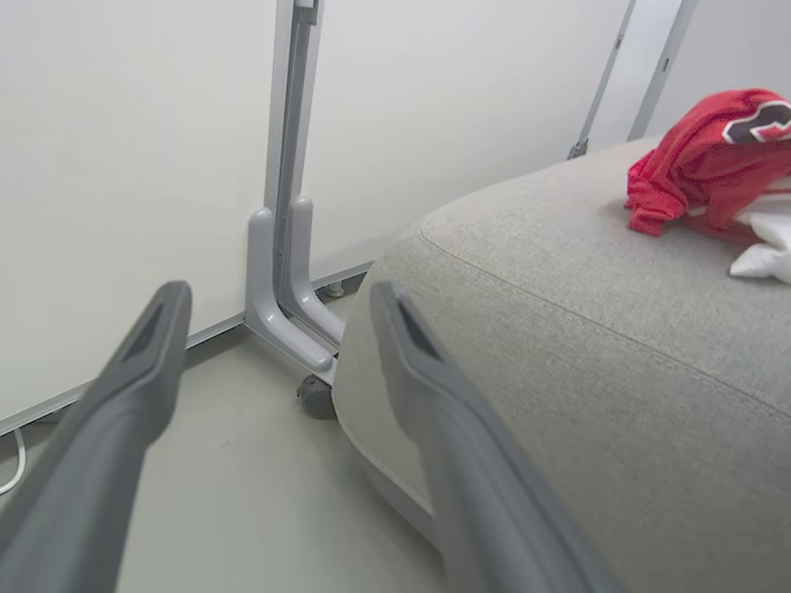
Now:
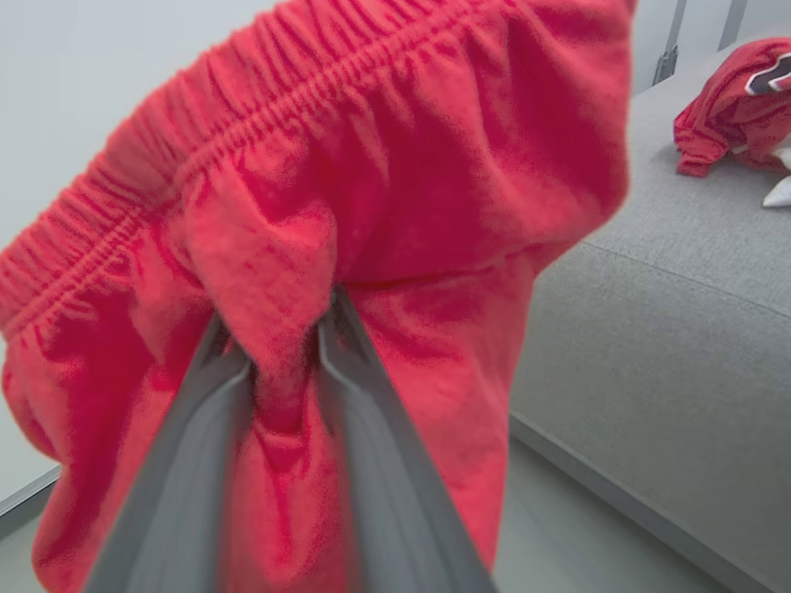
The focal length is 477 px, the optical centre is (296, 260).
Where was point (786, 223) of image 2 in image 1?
[757, 295]
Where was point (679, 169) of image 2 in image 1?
[632, 224]
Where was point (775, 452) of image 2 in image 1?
[748, 584]
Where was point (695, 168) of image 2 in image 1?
[650, 225]
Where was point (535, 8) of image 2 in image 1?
moved
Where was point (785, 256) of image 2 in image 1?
[764, 333]
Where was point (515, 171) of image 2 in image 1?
moved
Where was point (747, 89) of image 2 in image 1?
[725, 136]
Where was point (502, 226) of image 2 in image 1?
moved
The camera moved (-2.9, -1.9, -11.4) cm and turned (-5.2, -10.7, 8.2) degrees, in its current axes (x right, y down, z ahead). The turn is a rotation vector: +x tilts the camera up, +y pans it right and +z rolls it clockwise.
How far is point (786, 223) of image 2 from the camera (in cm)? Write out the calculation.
Match in image 1: (757, 295)
Lens distortion: too large to triangulate
Estimated depth ≈ 34.9 cm
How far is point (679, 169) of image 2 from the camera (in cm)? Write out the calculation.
Match in image 1: (632, 224)
Lens distortion: too large to triangulate
Estimated depth ≈ 42.6 cm
